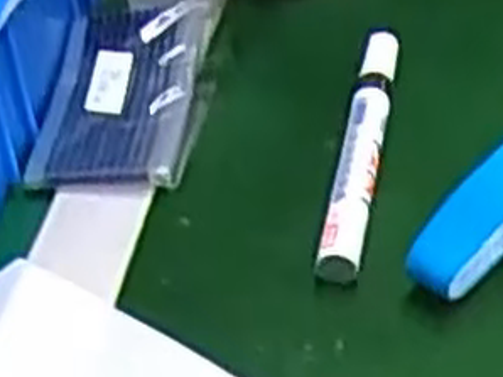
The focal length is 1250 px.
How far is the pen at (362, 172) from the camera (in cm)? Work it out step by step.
Edge pixels: (384, 30), (333, 283)
Physical size parallel to the image plane ≈ 10.1 cm
Size in pixels = √((384 − 333)² + (283 − 30)²) = 258 px
Depth = focal length × physical size ÷ size in pixels = 1250 × 10.1 ÷ 258 = 48.9 cm
